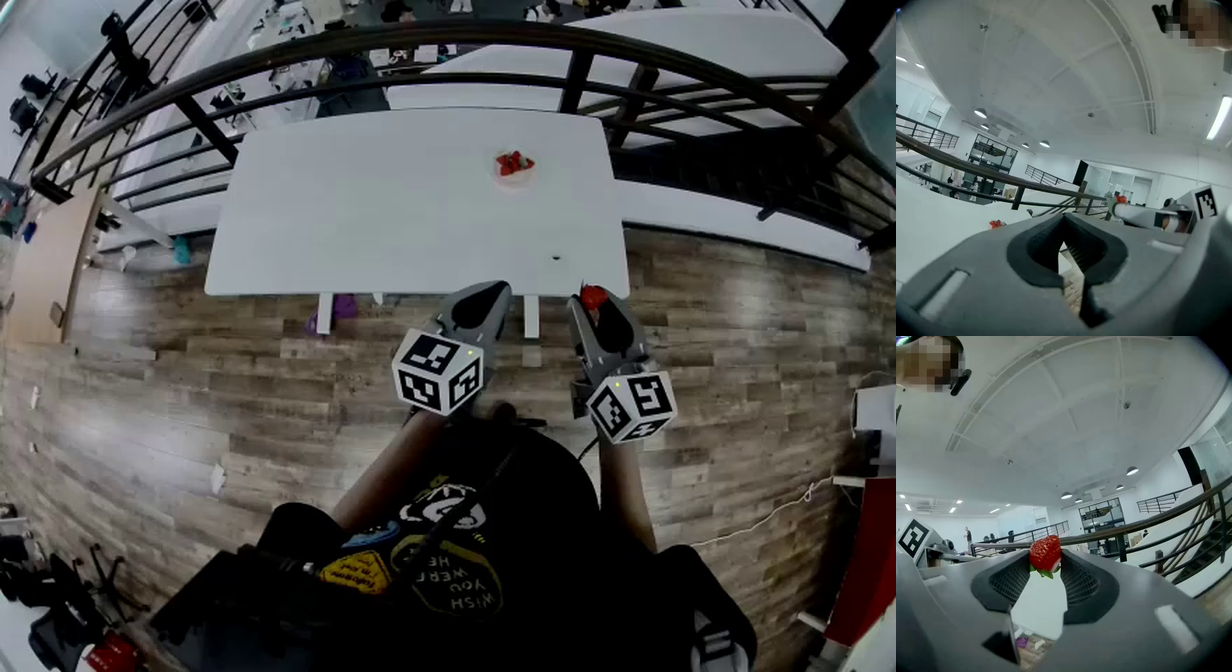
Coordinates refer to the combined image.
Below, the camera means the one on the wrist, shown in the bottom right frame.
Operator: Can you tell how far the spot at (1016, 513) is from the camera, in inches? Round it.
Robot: approximately 238 in
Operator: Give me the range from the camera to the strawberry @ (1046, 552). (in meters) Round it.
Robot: approximately 0.09 m
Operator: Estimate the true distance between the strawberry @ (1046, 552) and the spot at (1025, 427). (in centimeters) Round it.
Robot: approximately 300 cm
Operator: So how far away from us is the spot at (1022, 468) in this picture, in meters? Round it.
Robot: approximately 3.63 m
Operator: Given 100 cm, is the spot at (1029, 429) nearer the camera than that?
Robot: nope
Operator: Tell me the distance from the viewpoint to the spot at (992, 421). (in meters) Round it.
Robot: approximately 1.52 m
